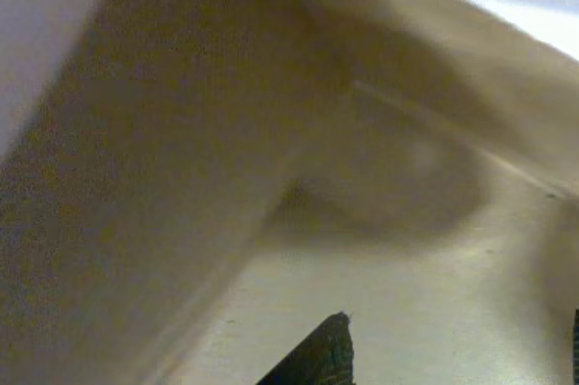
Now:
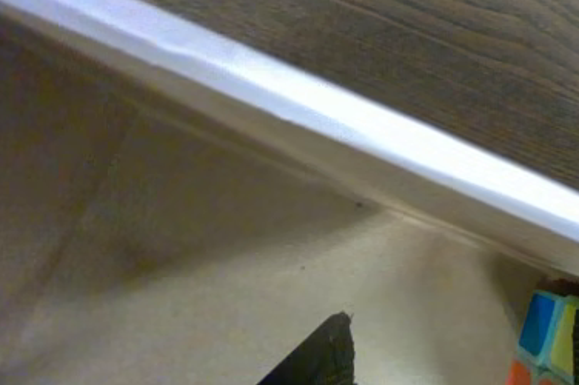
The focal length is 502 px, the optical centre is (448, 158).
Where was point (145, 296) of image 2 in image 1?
[346, 255]
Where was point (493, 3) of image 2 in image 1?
out of view
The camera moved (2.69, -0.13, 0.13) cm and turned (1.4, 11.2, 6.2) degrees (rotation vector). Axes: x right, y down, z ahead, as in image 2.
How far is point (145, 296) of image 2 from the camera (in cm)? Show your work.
Match in image 1: (346, 255)
Lens distortion: small
Corrected for the turn = (346, 255) rotated by (-1.4, -11.2, -6.2) degrees = (250, 291)
Parallax in x = 250 - 145 = 105 px
Pixels from centre = 250 - 448 = -198 px
Depth = (focal length × move right - pixels from centre × move ahead) / parallax = (502 × 2.69 - (-198) × 0.13) / 105 = (1350.38 - (-25.74)) / 105 = 1376.12 / 105 = 13.1 cm
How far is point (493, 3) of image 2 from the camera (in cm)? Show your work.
Match in image 1: out of view, so can't triangulate
Estimated depth ≈ 15.6 cm
